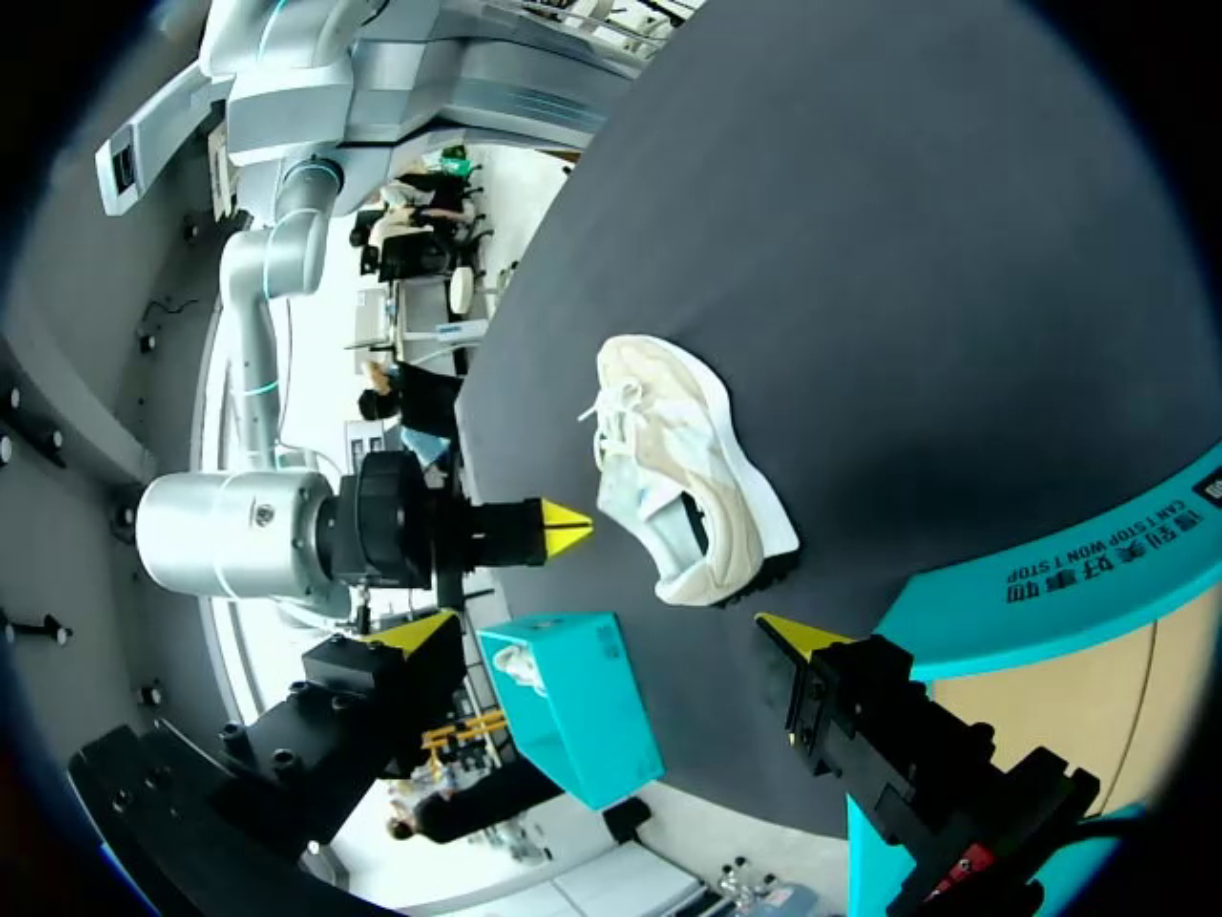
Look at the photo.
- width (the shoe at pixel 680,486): 13.3 centimeters
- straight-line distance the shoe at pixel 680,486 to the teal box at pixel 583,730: 41.2 centimeters
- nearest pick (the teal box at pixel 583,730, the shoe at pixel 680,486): The shoe
